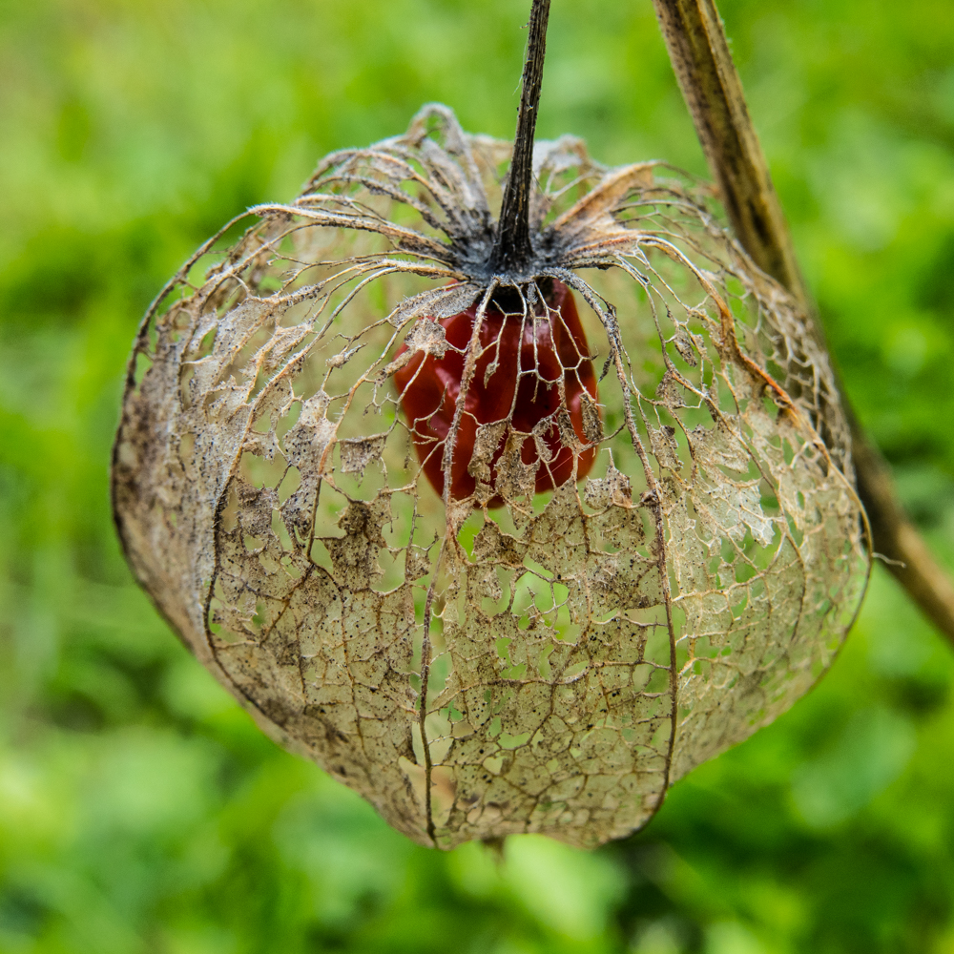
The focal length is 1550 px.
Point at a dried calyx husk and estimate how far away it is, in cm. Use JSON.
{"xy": [463, 581], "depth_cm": 9.3}
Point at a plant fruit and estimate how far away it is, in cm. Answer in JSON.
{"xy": [503, 394], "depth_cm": 9.5}
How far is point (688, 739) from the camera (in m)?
0.095
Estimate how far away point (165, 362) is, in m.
0.101
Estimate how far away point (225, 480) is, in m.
0.094
